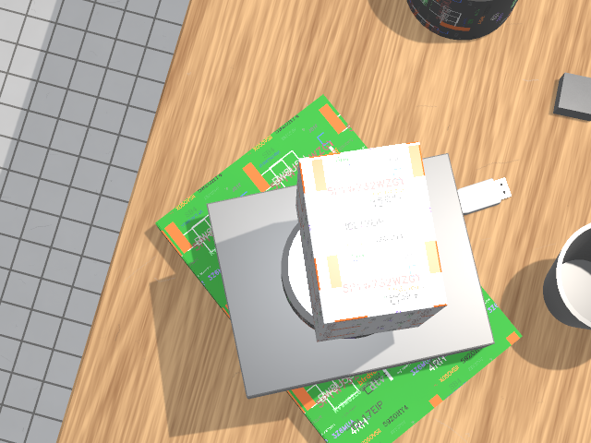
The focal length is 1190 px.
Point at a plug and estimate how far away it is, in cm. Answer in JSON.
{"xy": [483, 195], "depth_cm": 82.9}
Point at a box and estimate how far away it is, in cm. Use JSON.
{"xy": [368, 241], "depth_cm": 59.9}
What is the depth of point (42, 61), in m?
1.671
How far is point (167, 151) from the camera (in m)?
0.842
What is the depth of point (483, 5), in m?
0.782
